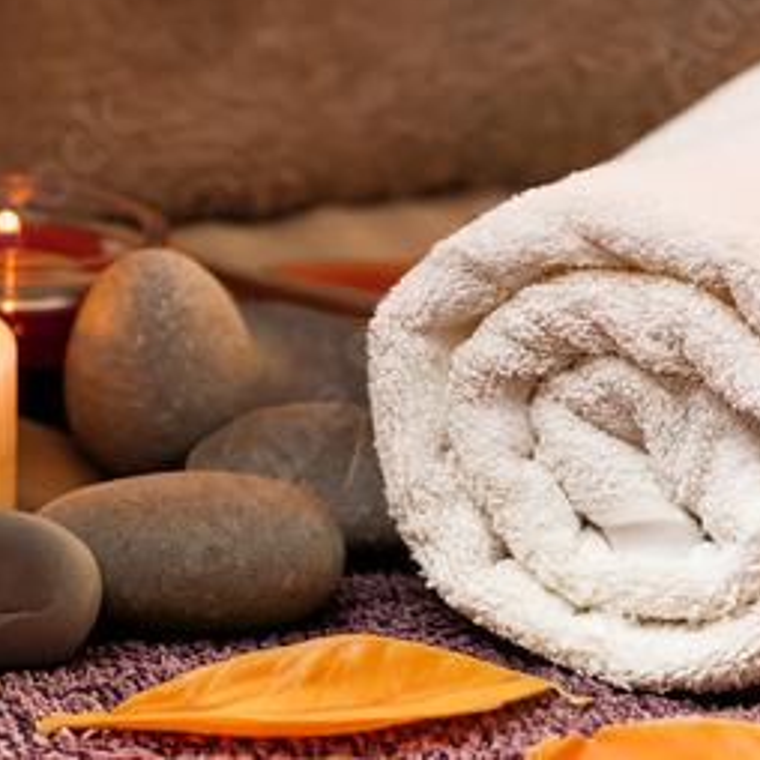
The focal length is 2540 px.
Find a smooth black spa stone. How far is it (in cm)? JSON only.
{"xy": [204, 552], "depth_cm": 55.4}
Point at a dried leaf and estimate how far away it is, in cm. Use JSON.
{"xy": [318, 689], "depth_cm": 53.4}
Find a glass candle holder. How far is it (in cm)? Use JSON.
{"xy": [16, 246], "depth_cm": 69.0}
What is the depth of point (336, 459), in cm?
60.5
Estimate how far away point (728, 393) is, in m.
0.528
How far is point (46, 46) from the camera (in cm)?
79.8
